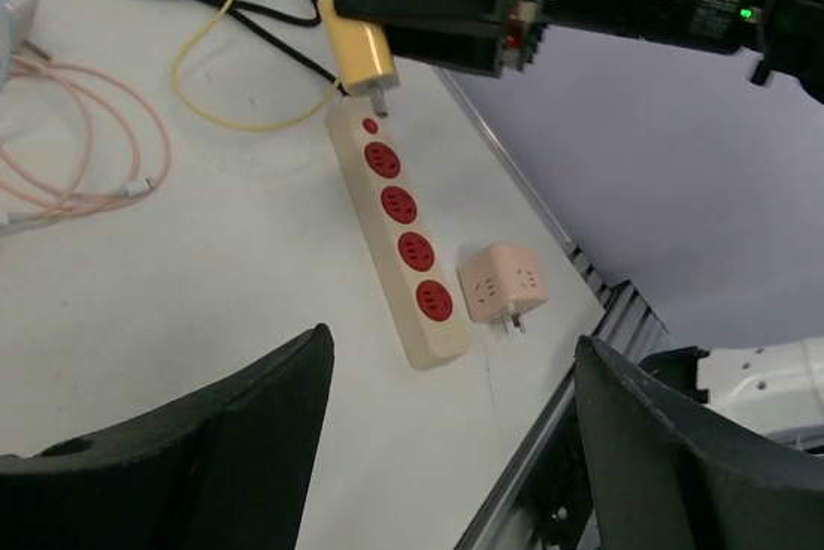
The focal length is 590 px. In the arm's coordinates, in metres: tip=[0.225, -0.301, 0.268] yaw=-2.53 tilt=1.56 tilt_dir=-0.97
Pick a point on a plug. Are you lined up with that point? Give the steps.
Plug: pixel (363, 57)
Where the gripper would land if it went straight down: (147, 538)
Error right in the picture: about -0.020 m, ignoring height (the point only appears right of the landing spot because of the viewpoint)
Error up in the picture: about 0.182 m
Picture right, in the arm's axes = (cos(yaw), sin(yaw)) = (cos(-2.53), sin(-2.53)) = (-0.819, -0.574)
Picture up, in the arm's axes = (-sin(yaw), cos(yaw)) = (0.574, -0.819)
Move = error right * picture right + error up * picture up = -0.020 * (-0.819, -0.574) + 0.182 * (0.574, -0.819) = (0.121, -0.138) m
New position = tip + move = (0.225, -0.301) + (0.121, -0.138) = (0.346, -0.439) m
Distance to move = sqrt(0.121^2 + (-0.138)^2) = 0.184 m
Lined up (within 0.02 m)? 0.184 >= 0.02, so no
